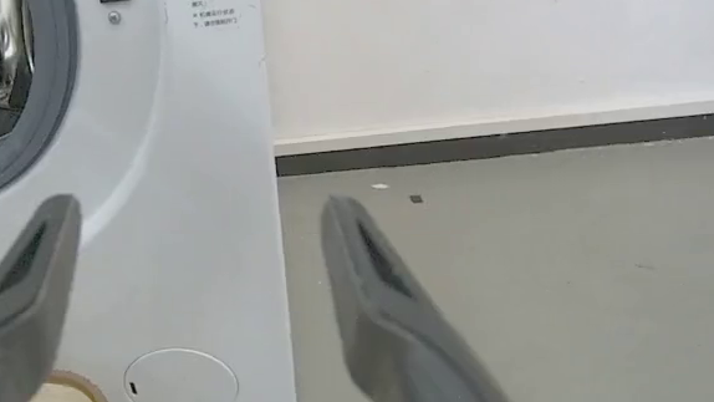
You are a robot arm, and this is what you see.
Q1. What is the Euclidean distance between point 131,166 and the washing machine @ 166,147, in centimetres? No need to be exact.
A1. Around 4 cm, point to point.

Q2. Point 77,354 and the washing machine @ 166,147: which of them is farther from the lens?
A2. It's point 77,354.

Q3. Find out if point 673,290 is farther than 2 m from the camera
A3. no

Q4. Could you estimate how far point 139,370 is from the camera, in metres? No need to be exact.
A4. Looks like 0.58 m.

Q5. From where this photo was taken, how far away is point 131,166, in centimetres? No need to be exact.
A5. About 47 cm.

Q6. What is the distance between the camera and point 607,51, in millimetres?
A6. 1047 mm from the camera.

